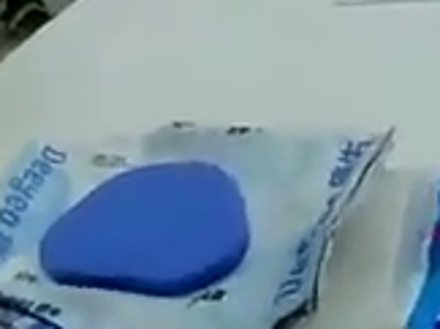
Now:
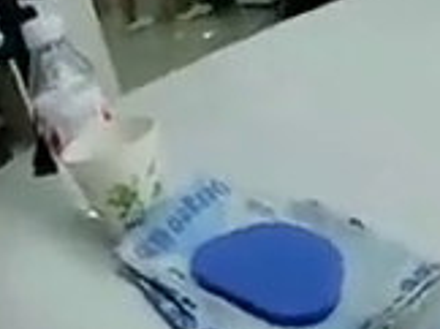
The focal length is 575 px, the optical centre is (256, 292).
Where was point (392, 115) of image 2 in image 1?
[239, 21]
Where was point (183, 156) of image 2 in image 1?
[2, 137]
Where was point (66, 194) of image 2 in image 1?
out of view
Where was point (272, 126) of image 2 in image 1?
[104, 79]
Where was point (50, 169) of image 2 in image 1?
out of view
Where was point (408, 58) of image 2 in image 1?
out of view
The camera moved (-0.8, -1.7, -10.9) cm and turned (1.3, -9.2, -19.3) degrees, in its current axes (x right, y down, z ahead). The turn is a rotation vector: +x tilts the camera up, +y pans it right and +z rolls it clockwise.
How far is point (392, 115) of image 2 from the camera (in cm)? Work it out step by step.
Same point in image 1: (239, 21)
Lens distortion: too large to triangulate
Estimated depth ≈ 52.8 cm
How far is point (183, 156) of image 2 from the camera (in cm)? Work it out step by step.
Same point in image 1: (2, 137)
Lens distortion: too large to triangulate
Estimated depth ≈ 54.5 cm
